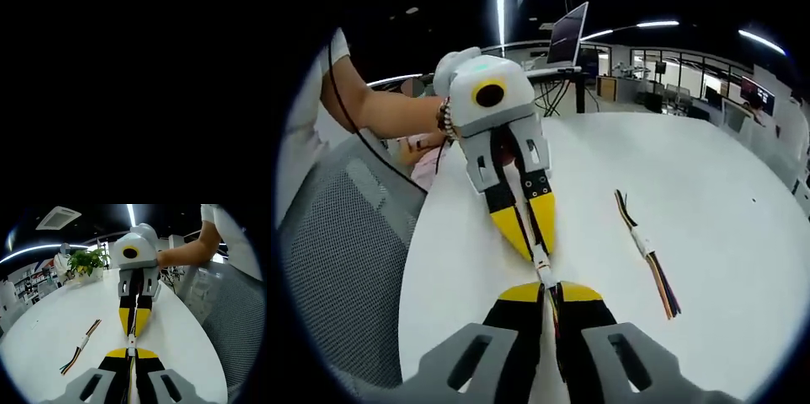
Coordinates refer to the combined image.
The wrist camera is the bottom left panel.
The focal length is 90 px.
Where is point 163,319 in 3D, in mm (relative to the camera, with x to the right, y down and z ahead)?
(75, 29, 201)

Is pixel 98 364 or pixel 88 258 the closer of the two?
pixel 98 364

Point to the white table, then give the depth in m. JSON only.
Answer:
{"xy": [58, 316], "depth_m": 0.245}

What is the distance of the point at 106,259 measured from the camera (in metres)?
0.688

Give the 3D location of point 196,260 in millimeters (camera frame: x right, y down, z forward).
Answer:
(226, -168, 217)

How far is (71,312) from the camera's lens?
0.260m

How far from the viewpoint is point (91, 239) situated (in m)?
3.558

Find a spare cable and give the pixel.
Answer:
(81, 345)

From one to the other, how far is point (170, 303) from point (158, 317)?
90mm

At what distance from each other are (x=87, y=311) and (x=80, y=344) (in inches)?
5.77

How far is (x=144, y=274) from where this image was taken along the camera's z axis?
15.9 centimetres

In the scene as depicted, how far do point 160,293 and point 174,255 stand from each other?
0.545ft

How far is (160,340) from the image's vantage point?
15.0 centimetres

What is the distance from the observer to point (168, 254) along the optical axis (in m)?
0.218

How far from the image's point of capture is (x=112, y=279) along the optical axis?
662 mm

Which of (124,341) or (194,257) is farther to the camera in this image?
(194,257)

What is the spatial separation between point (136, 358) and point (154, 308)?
177mm

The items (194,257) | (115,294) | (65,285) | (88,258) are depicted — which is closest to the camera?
(194,257)

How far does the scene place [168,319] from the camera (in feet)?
0.649

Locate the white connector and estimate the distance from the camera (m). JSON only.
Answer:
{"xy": [131, 345], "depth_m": 0.128}
